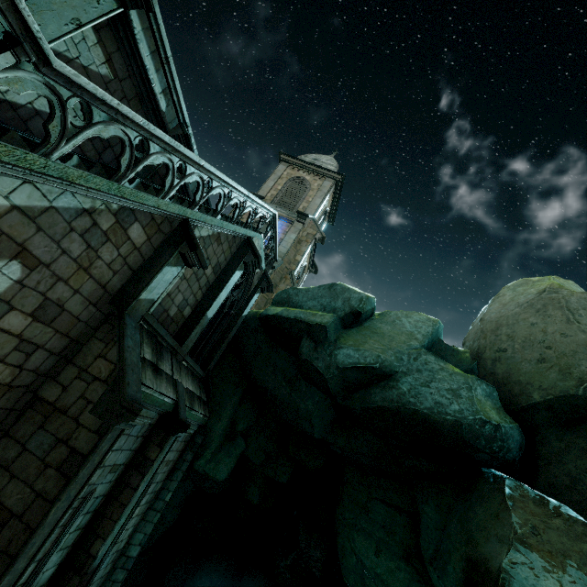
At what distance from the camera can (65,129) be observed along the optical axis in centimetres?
373

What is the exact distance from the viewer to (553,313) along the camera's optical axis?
7.55 metres

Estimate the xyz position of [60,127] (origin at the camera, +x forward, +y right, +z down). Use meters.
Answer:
(3.70, -2.94, -2.10)

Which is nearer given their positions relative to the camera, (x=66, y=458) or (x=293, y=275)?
(x=66, y=458)

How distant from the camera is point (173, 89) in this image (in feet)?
25.6

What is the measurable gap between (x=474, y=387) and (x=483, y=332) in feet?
6.69

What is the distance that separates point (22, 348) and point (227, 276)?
19.1ft

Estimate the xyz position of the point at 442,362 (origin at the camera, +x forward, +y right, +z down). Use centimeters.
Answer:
(857, 435, 202)

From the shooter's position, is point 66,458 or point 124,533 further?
point 124,533

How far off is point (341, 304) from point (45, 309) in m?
8.07

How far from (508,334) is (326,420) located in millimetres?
6112

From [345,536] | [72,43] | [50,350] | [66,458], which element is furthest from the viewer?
[345,536]

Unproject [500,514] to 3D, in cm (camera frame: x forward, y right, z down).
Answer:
(644, 454, 484)

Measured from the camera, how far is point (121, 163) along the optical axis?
471cm

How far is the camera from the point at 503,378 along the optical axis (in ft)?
26.0

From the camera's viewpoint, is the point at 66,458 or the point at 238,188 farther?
the point at 238,188

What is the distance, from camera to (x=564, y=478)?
21.2 ft

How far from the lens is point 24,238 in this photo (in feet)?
12.9

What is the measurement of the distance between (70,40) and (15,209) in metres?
4.27

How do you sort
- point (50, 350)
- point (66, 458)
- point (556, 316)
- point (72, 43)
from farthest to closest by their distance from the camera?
point (556, 316) → point (72, 43) → point (50, 350) → point (66, 458)

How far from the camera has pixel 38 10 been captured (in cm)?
483

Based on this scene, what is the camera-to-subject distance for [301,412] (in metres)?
9.93

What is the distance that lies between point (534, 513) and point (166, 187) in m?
10.1
